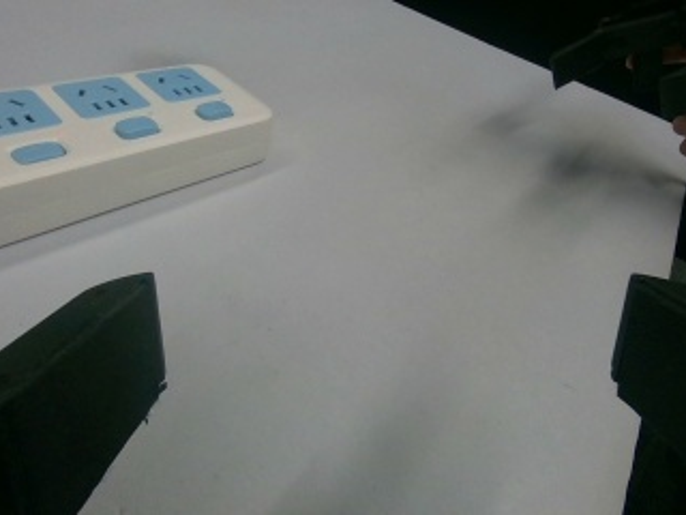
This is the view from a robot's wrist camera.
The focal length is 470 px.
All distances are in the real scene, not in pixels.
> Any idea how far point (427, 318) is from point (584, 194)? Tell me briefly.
roughly 7.8 inches
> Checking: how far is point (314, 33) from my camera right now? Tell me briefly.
17.2 inches.
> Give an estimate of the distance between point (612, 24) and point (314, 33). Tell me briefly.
Best guess: 9.8 inches.
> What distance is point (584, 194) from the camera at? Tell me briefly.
About 13.2 inches from the camera.
